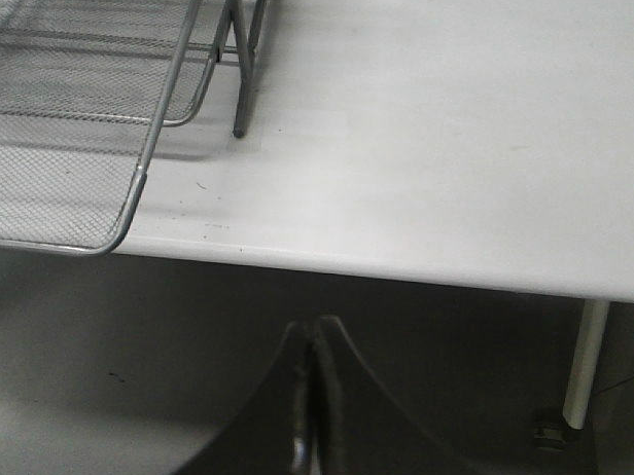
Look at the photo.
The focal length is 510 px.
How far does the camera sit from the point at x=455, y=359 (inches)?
40.0 inches.

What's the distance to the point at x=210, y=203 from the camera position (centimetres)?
42.0 centimetres.

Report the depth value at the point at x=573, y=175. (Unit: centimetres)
42.5 centimetres.

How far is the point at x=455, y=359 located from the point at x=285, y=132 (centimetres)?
72.1 centimetres.

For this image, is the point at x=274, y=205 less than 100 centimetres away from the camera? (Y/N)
Y.

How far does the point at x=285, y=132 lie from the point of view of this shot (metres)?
0.453 metres.

